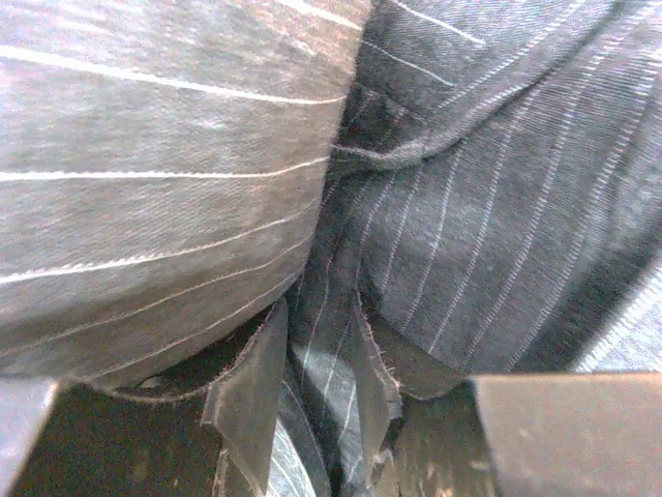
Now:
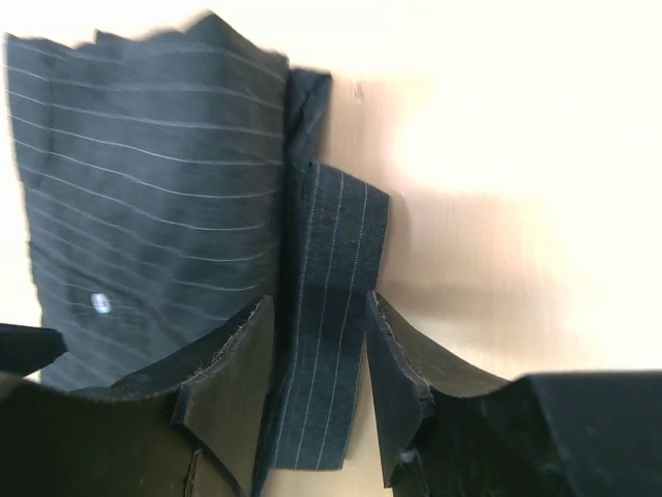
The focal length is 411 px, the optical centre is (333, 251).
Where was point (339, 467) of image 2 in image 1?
out of view
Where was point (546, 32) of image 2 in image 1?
out of view
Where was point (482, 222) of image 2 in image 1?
out of view
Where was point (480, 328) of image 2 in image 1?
out of view
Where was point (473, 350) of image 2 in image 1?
out of view
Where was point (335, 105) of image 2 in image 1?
out of view
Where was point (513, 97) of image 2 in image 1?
out of view
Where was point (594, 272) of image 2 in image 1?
out of view
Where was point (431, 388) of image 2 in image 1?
on the gripper
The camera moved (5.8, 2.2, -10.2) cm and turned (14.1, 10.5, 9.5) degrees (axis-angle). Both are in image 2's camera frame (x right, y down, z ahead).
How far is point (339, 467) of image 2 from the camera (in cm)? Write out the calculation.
Match in image 1: out of view, so can't triangulate
Depth ≈ 20.0 cm
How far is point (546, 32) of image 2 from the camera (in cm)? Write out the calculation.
Match in image 1: out of view, so can't triangulate
Depth ≈ 15.3 cm
